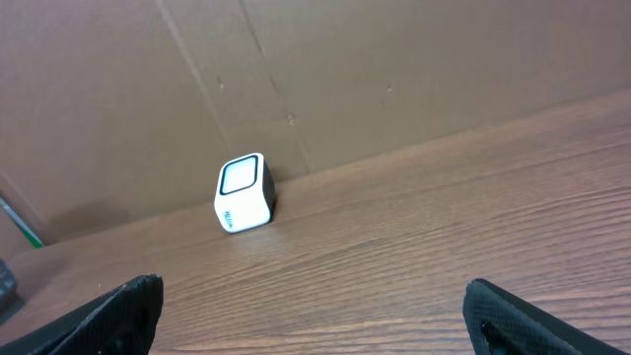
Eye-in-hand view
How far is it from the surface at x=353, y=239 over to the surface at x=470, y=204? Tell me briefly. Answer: Looks like 15.3 cm.
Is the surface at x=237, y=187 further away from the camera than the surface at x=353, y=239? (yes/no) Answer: yes
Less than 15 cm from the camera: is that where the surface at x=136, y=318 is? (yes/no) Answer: yes
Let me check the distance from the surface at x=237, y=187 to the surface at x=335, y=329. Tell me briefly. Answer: They're about 30.7 cm apart.
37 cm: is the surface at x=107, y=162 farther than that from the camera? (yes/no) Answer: yes
